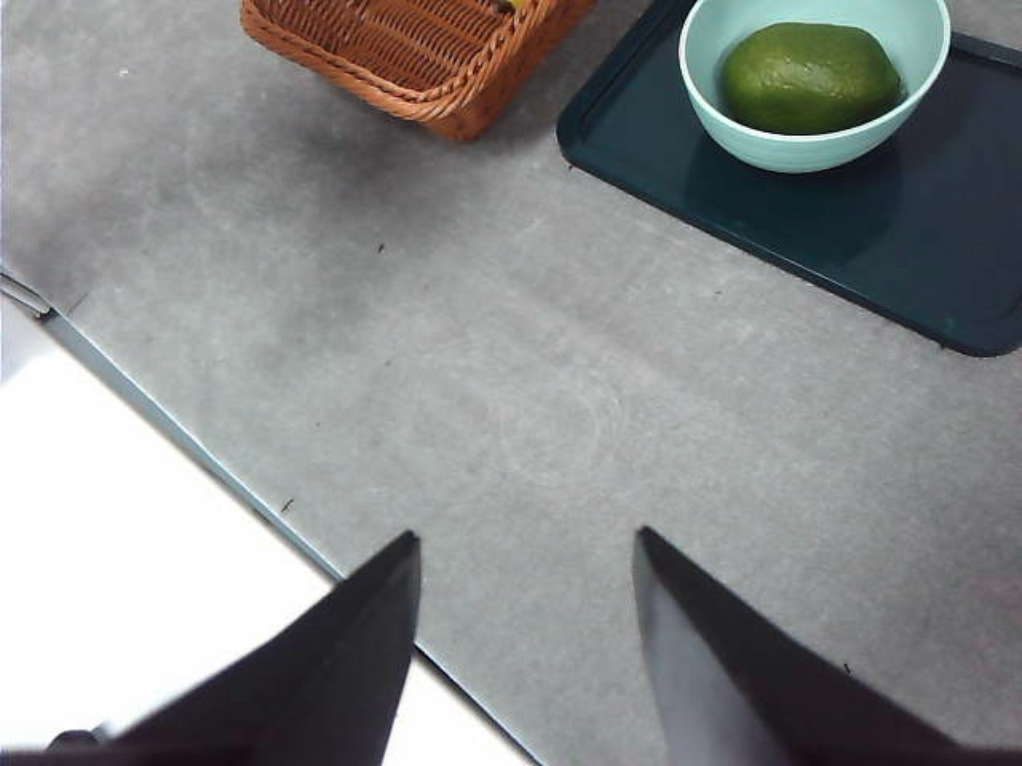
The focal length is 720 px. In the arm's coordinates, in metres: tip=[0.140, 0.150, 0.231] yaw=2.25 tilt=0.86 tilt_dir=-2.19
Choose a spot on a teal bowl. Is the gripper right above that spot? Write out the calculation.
Teal bowl: pixel (911, 27)
Going straight down, the gripper lands at: (667, 660)
Offset right in the image ≈ 0.141 m
Offset up in the image ≈ 0.273 m
Image right, in the arm's axes = (cos(yaw), sin(yaw)) = (cos(2.25), sin(2.25)) = (-0.628, 0.778)
Image up, in the arm's axes = (-sin(yaw), cos(yaw)) = (-0.778, -0.628)
Move = offset right × image right + offset up × image up = 0.141 × (-0.628, 0.778) + 0.273 × (-0.778, -0.628) = (-0.301, -0.062) m
Goal = tip + move = (0.140, 0.150) + (-0.301, -0.062) = (-0.161, 0.088) m
Length of the move = √((-0.301)² + (-0.062)²) = 0.307 m
Lined up (within 0.02 m)? 0.307 ≥ 0.02, so no
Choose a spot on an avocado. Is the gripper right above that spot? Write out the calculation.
Avocado: pixel (792, 78)
Going straight down, the gripper lands at: (667, 660)
Offset right in the image ≈ 0.085 m
Offset up in the image ≈ 0.253 m
Image right, in the arm's axes = (cos(yaw), sin(yaw)) = (cos(2.25), sin(2.25)) = (-0.628, 0.778)
Image up, in the arm's axes = (-sin(yaw), cos(yaw)) = (-0.778, -0.628)
Move = offset right × image right + offset up × image up = 0.085 × (-0.628, 0.778) + 0.253 × (-0.778, -0.628) = (-0.250, -0.093) m
Goal = tip + move = (0.140, 0.150) + (-0.250, -0.093) = (-0.110, 0.057) m
Length of the move = √((-0.250)² + (-0.093)²) = 0.267 m
Lined up (within 0.02 m)? 0.267 ≥ 0.02, so no
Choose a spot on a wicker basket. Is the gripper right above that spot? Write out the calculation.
Wicker basket: pixel (441, 64)
Going straight down, the gripper lands at: (667, 660)
Offset right in the image ≈ -0.113 m
Offset up in the image ≈ 0.357 m
Image right, in the arm's axes = (cos(yaw), sin(yaw)) = (cos(2.25), sin(2.25)) = (-0.628, 0.778)
Image up, in the arm's axes = (-sin(yaw), cos(yaw)) = (-0.778, -0.628)
Move = offset right × image right + offset up × image up = -0.113 × (-0.628, 0.778) + 0.357 × (-0.778, -0.628) = (-0.207, -0.312) m
Goal = tip + move = (0.140, 0.150) + (-0.207, -0.312) = (-0.067, -0.162) m
Length of the move = √((-0.207)² + (-0.312)²) = 0.374 m
Lined up (within 0.02 m)? 0.374 ≥ 0.02, so no
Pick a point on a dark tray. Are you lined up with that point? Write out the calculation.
Dark tray: pixel (911, 230)
Going straight down, the gripper lands at: (667, 660)
Offset right in the image ≈ 0.132 m
Offset up in the image ≈ 0.194 m
Image right, in the arm's axes = (cos(yaw), sin(yaw)) = (cos(2.25), sin(2.25)) = (-0.628, 0.778)
Image up, in the arm's axes = (-sin(yaw), cos(yaw)) = (-0.778, -0.628)
Move = offset right × image right + offset up × image up = 0.132 × (-0.628, 0.778) + 0.194 × (-0.778, -0.628) = (-0.234, -0.019) m
Goal = tip + move = (0.140, 0.150) + (-0.234, -0.019) = (-0.094, 0.131) m
Length of the move = √((-0.234)² + (-0.019)²) = 0.235 m
Lined up (within 0.02 m)? 0.235 ≥ 0.02, so no
